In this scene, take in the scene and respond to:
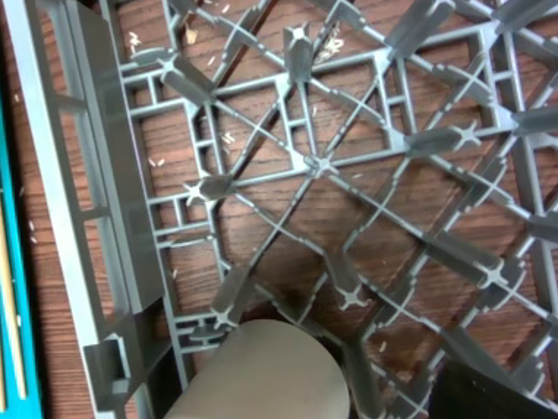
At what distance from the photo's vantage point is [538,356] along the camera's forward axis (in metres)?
0.270

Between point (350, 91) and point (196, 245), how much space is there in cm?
12.1

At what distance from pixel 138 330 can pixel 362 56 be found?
18.0 cm

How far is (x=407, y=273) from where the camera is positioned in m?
0.267

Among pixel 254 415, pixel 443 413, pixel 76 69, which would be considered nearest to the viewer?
pixel 443 413

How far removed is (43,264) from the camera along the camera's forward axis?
290 millimetres

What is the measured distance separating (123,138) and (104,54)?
44 millimetres

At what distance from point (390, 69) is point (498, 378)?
0.510 ft

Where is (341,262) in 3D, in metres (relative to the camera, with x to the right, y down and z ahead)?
(0.031, 0.027, 0.250)

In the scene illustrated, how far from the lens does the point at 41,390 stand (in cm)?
29.3

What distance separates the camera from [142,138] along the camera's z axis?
0.272 meters

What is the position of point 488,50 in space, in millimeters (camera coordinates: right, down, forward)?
(103, -79, 254)

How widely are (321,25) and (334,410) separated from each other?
0.195m

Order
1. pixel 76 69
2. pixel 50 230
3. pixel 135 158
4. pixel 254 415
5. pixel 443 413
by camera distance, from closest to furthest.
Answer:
pixel 443 413, pixel 254 415, pixel 76 69, pixel 135 158, pixel 50 230

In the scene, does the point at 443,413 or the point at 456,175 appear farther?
the point at 456,175

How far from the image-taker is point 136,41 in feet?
0.879

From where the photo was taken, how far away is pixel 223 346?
0.794 feet

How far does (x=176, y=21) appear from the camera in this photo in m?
0.259

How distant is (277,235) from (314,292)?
0.038 metres

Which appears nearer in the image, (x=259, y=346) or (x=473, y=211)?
(x=259, y=346)

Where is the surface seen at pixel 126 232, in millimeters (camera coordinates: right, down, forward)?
(-75, 11, 227)

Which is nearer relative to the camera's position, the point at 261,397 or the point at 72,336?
the point at 261,397

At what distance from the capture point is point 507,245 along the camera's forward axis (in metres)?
0.274
